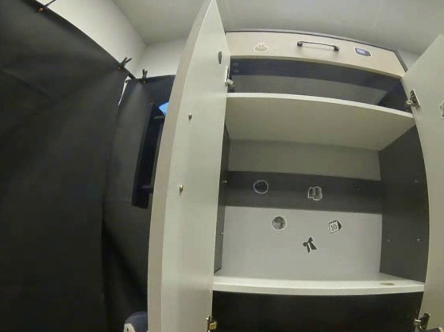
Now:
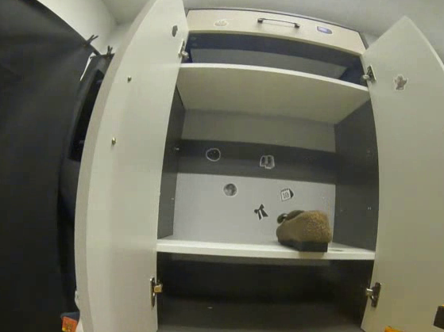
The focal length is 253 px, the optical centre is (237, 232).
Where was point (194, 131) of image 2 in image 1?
[241, 163]
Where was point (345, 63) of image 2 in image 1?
[385, 87]
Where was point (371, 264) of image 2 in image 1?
[420, 296]
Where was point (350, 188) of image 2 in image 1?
[397, 218]
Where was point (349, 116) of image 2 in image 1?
[393, 143]
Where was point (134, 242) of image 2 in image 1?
[195, 280]
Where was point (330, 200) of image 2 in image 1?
[377, 230]
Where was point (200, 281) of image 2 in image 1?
[249, 314]
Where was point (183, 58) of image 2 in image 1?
[229, 87]
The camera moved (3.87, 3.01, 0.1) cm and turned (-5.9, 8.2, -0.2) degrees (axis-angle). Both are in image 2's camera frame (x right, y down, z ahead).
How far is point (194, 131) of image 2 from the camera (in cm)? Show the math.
Match in image 1: (241, 163)
Lens distortion: too large to triangulate
Estimated depth ≈ 69.9 cm
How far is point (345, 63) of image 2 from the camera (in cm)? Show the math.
Match in image 1: (385, 87)
Lens distortion: too large to triangulate
Estimated depth ≈ 51.8 cm
